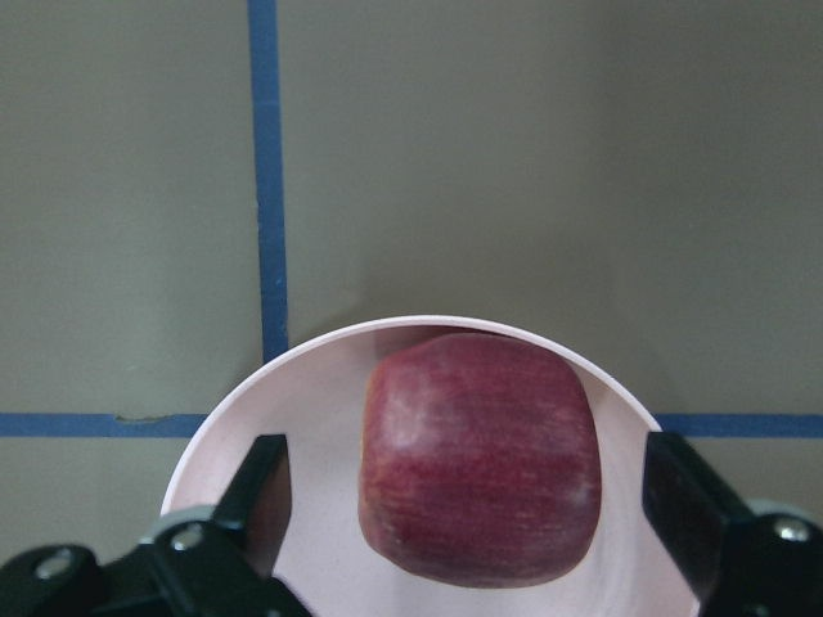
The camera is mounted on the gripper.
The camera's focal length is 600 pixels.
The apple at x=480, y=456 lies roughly 0.6 centimeters from the fingertips.
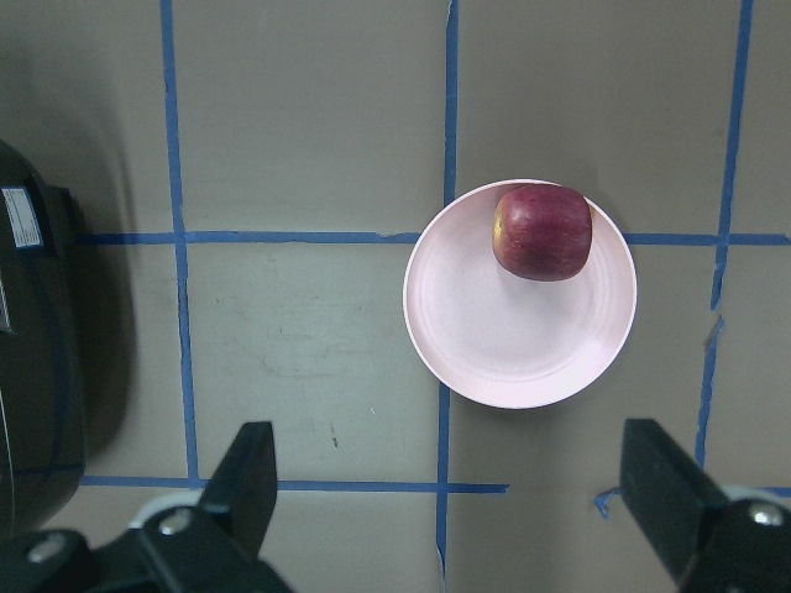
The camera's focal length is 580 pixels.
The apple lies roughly 29.6 centimeters from the fingertips.
